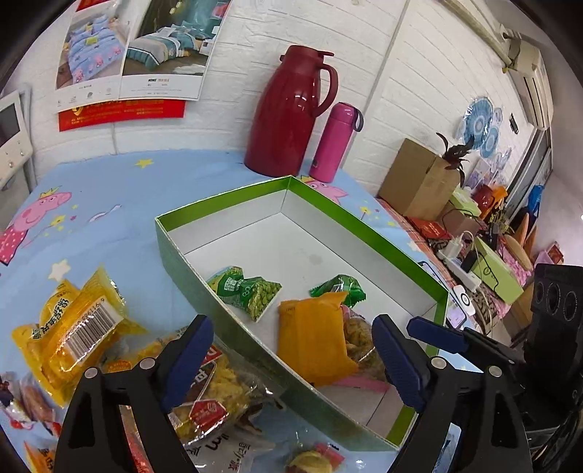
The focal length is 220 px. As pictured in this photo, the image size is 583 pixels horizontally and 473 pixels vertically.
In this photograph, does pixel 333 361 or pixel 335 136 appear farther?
pixel 335 136

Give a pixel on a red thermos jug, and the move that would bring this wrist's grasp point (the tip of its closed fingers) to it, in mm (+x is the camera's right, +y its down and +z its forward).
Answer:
[292, 120], offset (0, -307, 261)

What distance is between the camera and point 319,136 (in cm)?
56.1

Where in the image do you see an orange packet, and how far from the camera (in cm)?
(313, 338), 18.2 cm

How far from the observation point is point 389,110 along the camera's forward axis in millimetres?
541

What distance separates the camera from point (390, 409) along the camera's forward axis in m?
0.153

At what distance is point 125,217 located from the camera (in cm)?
26.2

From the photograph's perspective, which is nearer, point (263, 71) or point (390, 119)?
point (263, 71)

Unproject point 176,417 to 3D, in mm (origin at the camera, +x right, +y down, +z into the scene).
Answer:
(-66, 92, 91)

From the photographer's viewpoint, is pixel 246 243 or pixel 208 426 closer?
pixel 208 426

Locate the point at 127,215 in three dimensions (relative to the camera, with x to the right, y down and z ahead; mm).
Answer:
(-246, -60, 266)

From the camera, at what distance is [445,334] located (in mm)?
146

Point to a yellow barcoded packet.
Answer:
(73, 328)

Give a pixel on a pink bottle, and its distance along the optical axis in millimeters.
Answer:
[335, 142], 449 millimeters

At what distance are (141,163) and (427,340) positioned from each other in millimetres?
570

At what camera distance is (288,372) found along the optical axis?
126 mm

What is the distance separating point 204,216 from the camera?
23.7 centimetres

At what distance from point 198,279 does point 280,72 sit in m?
0.425

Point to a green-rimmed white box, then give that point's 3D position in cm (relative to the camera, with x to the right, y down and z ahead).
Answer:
[350,215], at (7.7, -5.4, 28.6)

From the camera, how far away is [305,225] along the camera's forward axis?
34.1 cm

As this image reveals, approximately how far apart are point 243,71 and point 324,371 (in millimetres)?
567

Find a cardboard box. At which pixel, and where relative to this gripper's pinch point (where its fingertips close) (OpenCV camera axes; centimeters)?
[415, 178], offset (41.0, -29.1, 50.1)

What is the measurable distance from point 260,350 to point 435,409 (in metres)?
0.112
